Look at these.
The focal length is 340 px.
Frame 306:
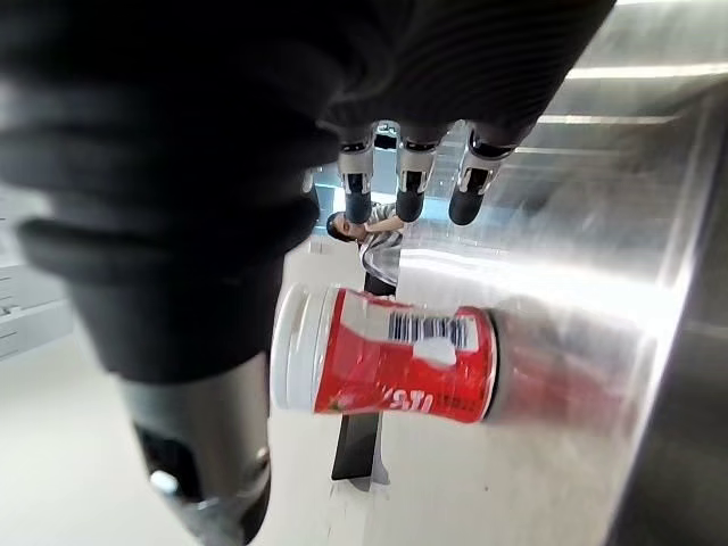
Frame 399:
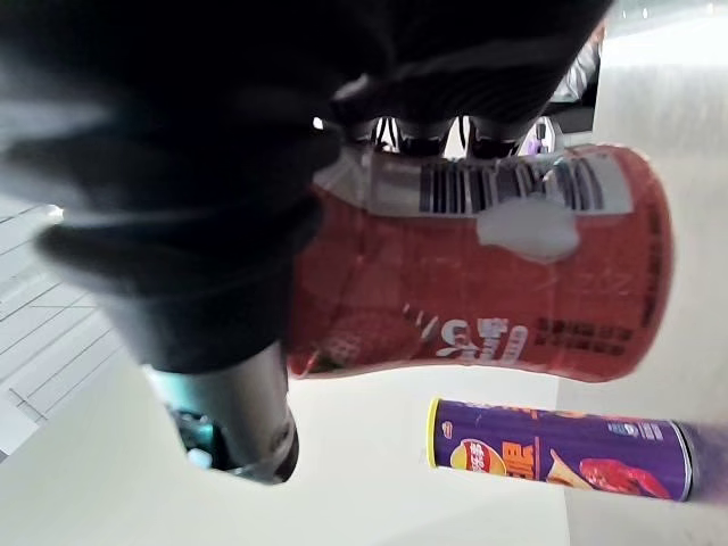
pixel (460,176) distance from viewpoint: 92 millimeters
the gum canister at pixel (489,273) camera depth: 85 millimeters
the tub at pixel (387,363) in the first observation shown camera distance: 131 millimeters
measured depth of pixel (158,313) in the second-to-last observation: 51 millimeters
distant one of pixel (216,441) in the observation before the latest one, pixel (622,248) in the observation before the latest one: pixel (622,248) in the observation before the latest one
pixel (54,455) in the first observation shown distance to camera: 1241 millimeters
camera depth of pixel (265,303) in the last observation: 67 millimeters
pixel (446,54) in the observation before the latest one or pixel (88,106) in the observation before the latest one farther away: pixel (446,54) in the observation before the latest one
